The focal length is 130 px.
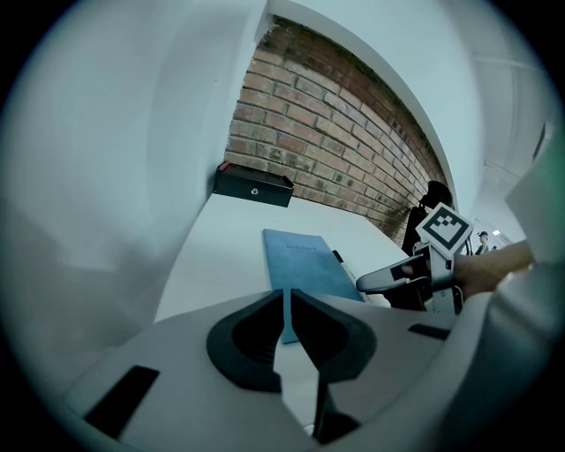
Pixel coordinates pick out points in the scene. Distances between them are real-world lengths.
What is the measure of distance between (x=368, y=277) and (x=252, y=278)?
0.575 feet

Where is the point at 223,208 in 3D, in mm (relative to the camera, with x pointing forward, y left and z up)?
(314, 151, 41)

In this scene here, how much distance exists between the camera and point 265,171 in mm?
503

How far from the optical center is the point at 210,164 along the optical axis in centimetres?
33.4

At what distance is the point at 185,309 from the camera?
114 millimetres

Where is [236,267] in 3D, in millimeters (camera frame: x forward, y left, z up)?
(188, 72, -64)

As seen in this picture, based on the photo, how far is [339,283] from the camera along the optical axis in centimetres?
21.6

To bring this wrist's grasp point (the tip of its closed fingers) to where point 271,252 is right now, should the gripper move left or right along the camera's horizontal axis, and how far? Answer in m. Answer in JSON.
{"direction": "left", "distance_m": 0.031}

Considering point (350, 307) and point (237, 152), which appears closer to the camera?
point (350, 307)

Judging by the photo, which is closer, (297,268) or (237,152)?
(297,268)

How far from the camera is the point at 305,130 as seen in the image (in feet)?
1.47

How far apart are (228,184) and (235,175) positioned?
3.3cm

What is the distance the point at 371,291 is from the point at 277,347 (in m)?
0.15

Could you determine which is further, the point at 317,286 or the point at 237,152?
the point at 237,152

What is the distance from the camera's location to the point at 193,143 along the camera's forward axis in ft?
0.69

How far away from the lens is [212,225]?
249 millimetres

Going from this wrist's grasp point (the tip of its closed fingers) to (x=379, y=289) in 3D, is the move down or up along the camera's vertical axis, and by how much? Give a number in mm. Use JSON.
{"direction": "down", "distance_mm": 39}

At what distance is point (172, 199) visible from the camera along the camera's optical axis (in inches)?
7.84

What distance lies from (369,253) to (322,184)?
0.37 meters

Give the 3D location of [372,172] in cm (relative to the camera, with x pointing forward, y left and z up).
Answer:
(62.1, -47.4, 28.6)

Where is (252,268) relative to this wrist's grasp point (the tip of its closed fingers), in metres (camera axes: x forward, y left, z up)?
(0.087, 0.057, -0.014)

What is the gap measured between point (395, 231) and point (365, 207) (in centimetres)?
58.2

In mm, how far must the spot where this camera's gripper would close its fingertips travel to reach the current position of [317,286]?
110

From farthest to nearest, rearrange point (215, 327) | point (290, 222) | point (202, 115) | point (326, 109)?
point (326, 109) → point (290, 222) → point (202, 115) → point (215, 327)

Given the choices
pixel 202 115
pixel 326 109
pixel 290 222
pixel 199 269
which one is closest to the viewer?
pixel 199 269

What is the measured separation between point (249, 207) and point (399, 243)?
1552 mm

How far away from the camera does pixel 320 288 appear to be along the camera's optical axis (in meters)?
0.20
